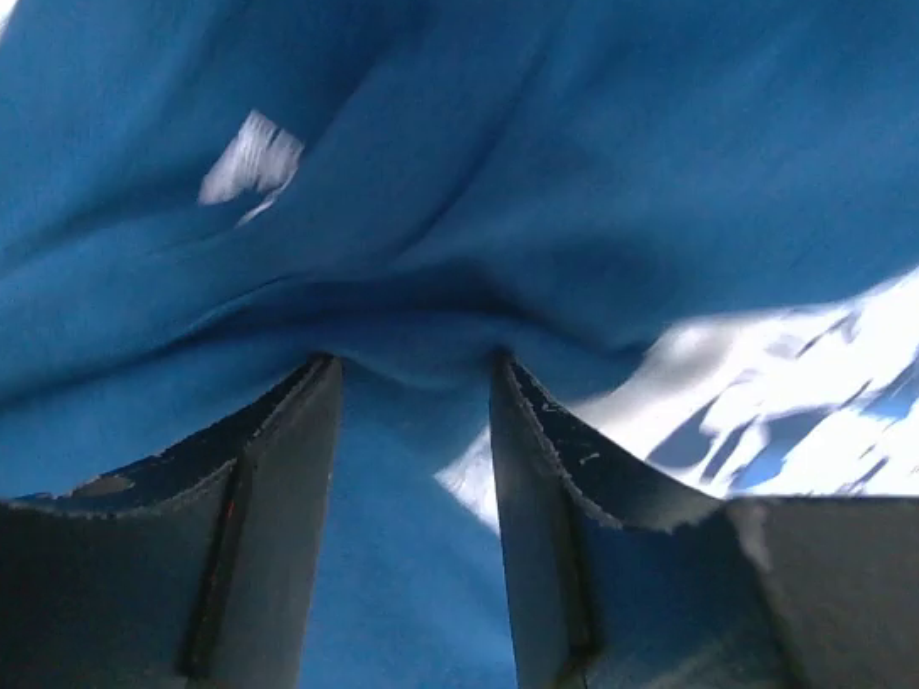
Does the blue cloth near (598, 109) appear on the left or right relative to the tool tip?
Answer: Right
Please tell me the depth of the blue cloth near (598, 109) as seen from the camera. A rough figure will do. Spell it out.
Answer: Thirteen centimetres
